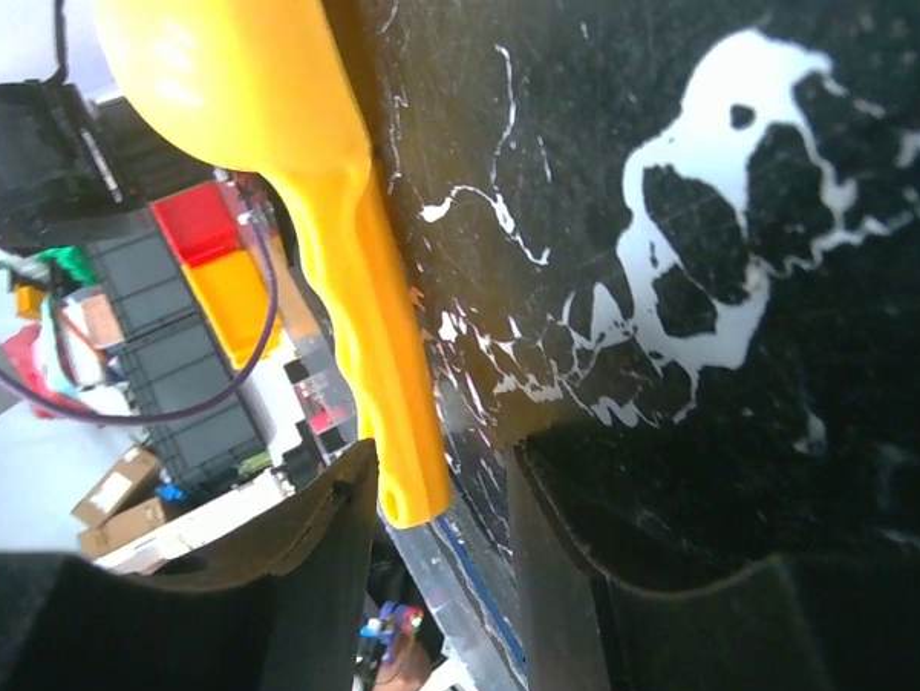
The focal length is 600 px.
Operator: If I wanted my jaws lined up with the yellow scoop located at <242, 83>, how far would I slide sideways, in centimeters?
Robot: left 4.0 centimeters
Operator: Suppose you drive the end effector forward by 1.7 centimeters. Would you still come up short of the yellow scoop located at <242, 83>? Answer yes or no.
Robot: yes
